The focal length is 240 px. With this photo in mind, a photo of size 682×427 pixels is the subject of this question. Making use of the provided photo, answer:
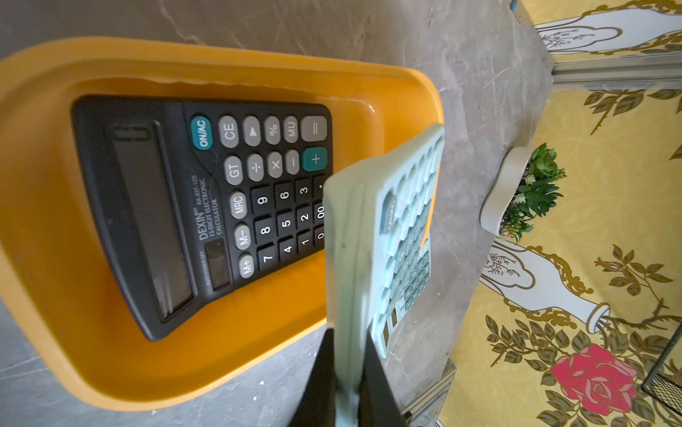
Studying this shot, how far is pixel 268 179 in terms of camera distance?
6.51 inches

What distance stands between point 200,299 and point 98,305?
0.155 ft

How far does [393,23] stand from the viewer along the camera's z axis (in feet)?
0.71

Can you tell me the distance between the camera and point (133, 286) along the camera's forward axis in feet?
0.38

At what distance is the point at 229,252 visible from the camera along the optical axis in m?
0.16

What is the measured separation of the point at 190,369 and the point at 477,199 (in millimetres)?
456

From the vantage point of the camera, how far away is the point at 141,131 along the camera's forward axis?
0.356ft

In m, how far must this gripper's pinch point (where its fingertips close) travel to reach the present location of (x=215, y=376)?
0.09

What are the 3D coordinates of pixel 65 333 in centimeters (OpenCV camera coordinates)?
(-10.7, 4.6, 9.2)

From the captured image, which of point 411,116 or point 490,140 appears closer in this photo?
point 411,116

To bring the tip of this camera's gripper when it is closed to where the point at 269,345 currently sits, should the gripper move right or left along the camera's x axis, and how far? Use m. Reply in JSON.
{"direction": "left", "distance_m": 0.048}

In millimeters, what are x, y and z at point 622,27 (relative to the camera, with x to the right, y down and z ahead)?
(434, -261, 367)

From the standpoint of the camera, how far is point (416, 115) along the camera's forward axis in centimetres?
19.8

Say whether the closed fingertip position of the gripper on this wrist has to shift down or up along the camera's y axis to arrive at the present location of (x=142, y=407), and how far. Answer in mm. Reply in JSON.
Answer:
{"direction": "down", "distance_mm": 41}

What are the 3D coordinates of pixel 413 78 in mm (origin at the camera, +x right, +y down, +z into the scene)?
(48, -81, 159)

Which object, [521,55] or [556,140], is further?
[556,140]

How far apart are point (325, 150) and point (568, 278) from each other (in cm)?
62.4

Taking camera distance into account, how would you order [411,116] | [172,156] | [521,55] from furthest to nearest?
[521,55] > [411,116] > [172,156]

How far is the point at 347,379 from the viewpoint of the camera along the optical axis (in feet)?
0.22

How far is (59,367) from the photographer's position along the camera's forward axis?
0.305 feet

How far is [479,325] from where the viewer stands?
0.65 metres

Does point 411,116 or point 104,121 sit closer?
point 104,121

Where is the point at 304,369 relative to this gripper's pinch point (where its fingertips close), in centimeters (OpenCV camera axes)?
(-4.6, 13.4, 19.4)

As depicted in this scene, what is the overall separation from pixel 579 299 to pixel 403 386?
1.333 feet

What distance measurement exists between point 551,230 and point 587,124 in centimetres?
21.9

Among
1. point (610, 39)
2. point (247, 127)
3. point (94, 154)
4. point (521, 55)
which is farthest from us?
point (610, 39)

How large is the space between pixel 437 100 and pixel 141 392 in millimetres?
243
